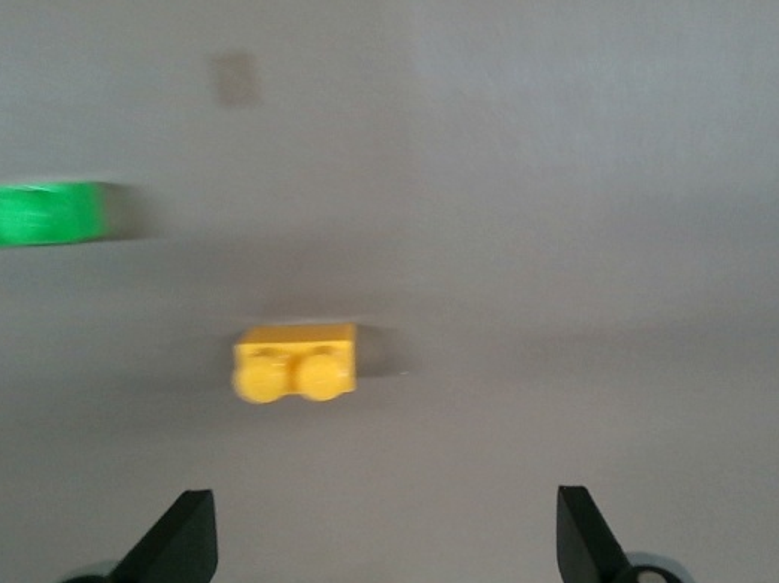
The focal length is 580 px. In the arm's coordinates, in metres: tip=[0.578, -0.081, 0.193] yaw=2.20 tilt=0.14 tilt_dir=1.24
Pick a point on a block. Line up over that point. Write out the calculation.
Block: at (44, 213)
Spot straight below the gripper: (381, 314)
Error right in the picture ≈ -0.165 m
Error up in the picture ≈ 0.072 m
Picture right, in the arm's axes = (cos(yaw), sin(yaw)) = (cos(2.20), sin(2.20)) = (-0.589, 0.808)
Picture up, in the arm's axes = (-sin(yaw), cos(yaw)) = (-0.808, -0.589)
Move = error right × picture right + error up × picture up = -0.165 × (-0.589, 0.808) + 0.072 × (-0.808, -0.589) = (0.039, -0.176) m
New position = tip + move = (0.578, -0.081) + (0.039, -0.176) = (0.617, -0.257) m
Length of the move = √(0.039² + (-0.176)²) = 0.180 m
Lined up to begin with (within 0.02 m)? 0.180 ≥ 0.02, so no
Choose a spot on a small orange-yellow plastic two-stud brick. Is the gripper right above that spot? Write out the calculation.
Small orange-yellow plastic two-stud brick: at (306, 360)
Spot straight below the gripper: (381, 314)
Error right in the picture ≈ -0.042 m
Error up in the picture ≈ -0.014 m
Picture right, in the arm's axes = (cos(yaw), sin(yaw)) = (cos(2.20), sin(2.20)) = (-0.589, 0.808)
Picture up, in the arm's axes = (-sin(yaw), cos(yaw)) = (-0.808, -0.589)
Move = error right × picture right + error up × picture up = -0.042 × (-0.589, 0.808) + (-0.014) × (-0.808, -0.589) = (0.036, -0.026) m
New position = tip + move = (0.578, -0.081) + (0.036, -0.026) = (0.614, -0.107) m
Length of the move = √(0.036² + (-0.026)²) = 0.044 m
Lined up (within 0.02 m)? 0.044 ≥ 0.02, so no
